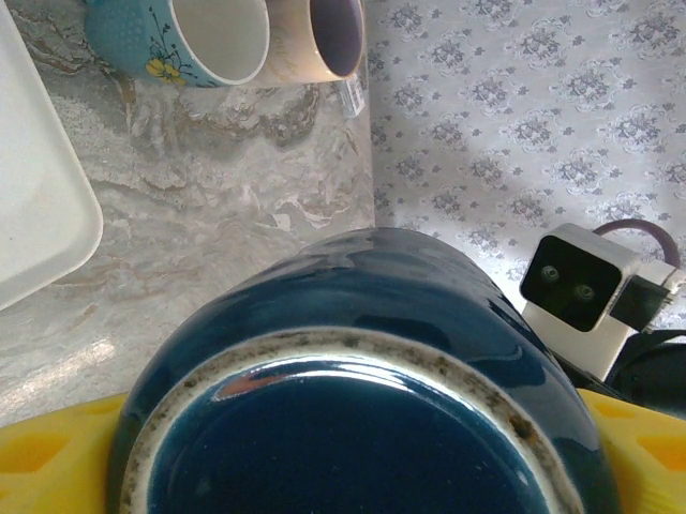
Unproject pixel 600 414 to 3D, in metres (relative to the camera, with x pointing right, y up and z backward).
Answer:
(0.046, -0.029, -0.076)

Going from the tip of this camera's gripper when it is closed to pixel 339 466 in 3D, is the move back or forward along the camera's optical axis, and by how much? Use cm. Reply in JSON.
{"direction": "back", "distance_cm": 3.3}

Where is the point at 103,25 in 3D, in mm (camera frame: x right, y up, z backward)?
(-153, 146, -260)

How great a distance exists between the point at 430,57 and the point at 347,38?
33.3cm

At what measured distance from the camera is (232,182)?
0.414 meters

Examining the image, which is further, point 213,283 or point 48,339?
point 213,283

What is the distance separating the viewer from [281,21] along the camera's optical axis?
0.314 m

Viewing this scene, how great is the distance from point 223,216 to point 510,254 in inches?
19.02

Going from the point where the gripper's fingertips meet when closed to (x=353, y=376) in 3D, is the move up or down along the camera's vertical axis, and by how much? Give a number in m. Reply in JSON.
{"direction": "up", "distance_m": 0.019}

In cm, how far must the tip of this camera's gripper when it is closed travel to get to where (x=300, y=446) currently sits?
3.5

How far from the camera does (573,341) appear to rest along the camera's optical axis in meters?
0.222

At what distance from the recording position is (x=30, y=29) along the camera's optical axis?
255 millimetres

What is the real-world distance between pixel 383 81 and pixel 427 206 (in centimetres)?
22.2

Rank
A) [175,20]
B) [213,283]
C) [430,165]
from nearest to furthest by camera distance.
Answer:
[175,20] → [213,283] → [430,165]

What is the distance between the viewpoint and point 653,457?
0.064 meters

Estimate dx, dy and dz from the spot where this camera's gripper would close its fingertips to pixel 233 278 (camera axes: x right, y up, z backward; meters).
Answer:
(-0.120, 0.013, -0.340)

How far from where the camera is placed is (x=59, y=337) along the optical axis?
29.1 cm

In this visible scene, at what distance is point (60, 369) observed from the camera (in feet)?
0.966

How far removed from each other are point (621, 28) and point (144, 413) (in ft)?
2.214

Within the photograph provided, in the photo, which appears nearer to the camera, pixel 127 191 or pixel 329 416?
pixel 329 416

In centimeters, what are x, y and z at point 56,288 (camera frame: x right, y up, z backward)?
(-20.1, -2.1, -28.6)

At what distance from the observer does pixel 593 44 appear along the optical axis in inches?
21.49

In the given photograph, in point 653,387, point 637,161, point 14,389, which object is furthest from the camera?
point 637,161

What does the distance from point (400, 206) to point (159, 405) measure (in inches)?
28.32

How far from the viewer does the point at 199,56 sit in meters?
0.283

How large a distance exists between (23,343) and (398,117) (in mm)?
604

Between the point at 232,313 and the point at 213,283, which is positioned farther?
the point at 213,283
